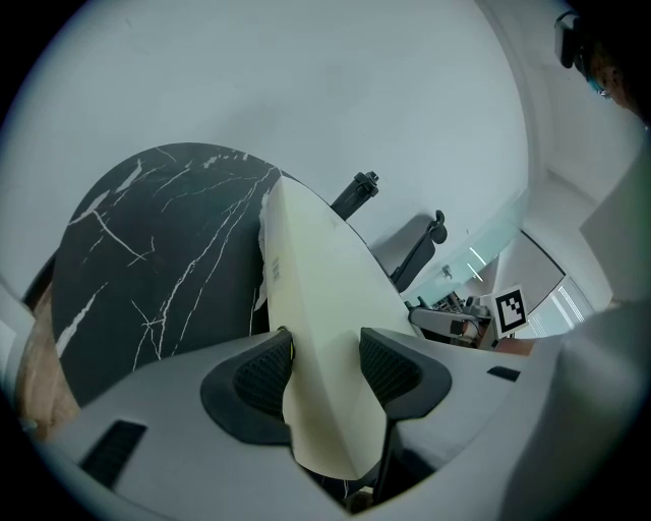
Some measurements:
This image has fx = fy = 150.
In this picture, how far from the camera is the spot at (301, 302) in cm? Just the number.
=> 10.0
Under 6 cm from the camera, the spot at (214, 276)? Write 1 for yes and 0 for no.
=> 0
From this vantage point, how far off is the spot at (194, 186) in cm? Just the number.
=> 18.6
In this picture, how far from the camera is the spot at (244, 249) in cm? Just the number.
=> 18.9
